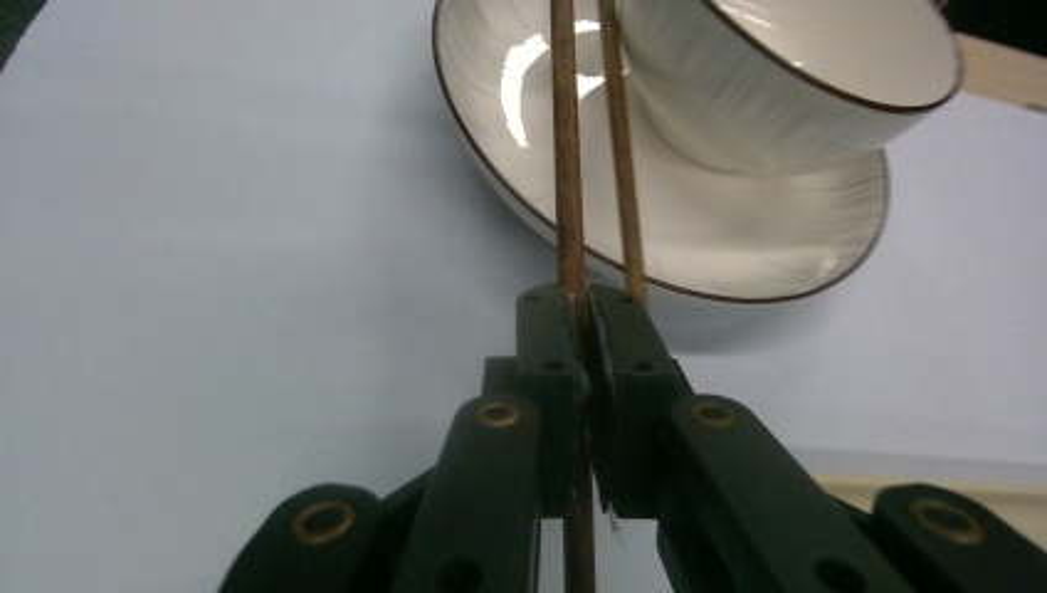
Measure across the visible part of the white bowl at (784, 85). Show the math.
True size ≈ 10.1 cm
Opposite edges: (635, 86), (956, 86)
Apparent size = 956 − 635 = 321 px
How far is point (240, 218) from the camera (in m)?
0.16
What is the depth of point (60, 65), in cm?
16.9
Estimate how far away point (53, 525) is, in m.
0.12
